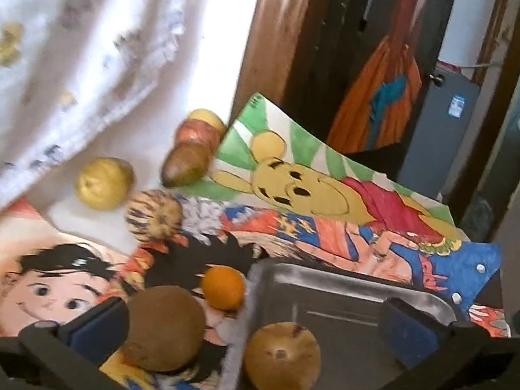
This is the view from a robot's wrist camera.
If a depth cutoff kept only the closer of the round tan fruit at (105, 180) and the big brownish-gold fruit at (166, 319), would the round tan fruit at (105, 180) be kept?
No
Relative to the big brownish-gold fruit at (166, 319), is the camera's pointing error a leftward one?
No
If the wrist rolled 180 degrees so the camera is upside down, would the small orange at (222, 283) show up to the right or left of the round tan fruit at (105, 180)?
Left
